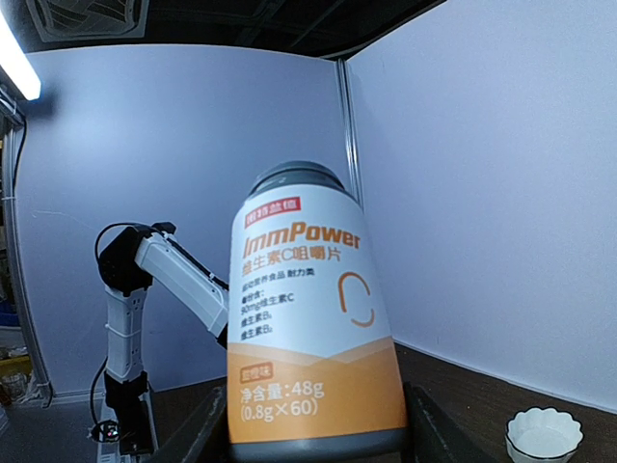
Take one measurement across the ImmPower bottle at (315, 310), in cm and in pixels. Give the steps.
True size ≈ 4.5 cm
Edges: (230, 319), (383, 304)
Size in pixels = √((383 − 230)² + (319 − 304)²) = 154 px
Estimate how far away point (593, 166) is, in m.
0.447
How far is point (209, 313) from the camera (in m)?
0.415
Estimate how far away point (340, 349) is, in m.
0.076
